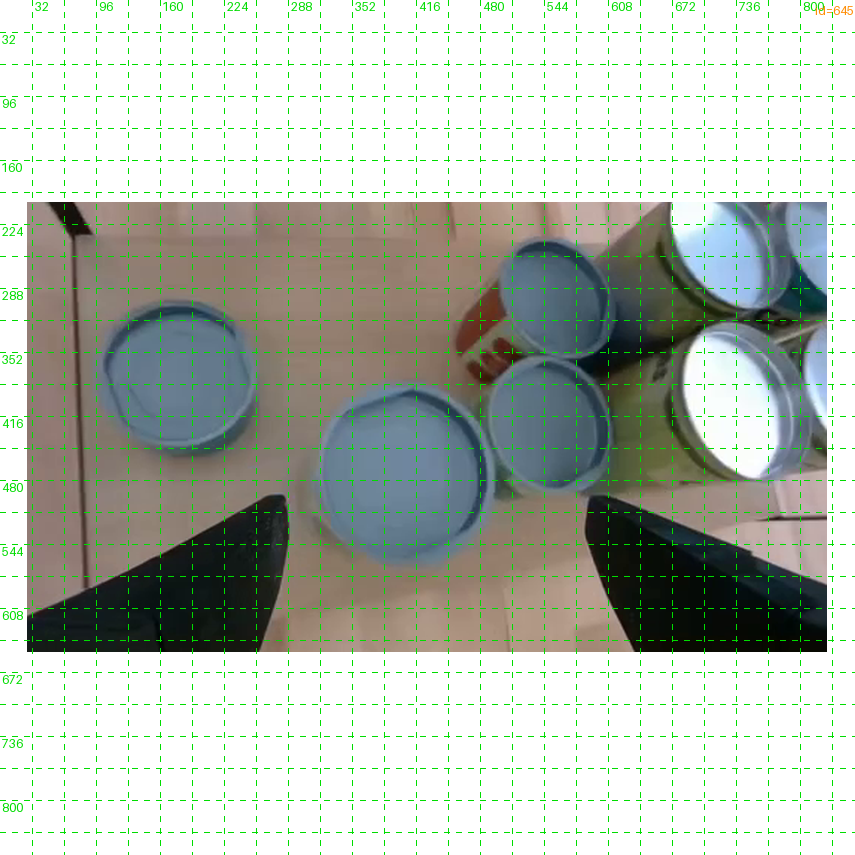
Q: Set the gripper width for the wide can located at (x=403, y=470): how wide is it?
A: 0.062 m
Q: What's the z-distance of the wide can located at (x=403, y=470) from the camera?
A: 0.169 m
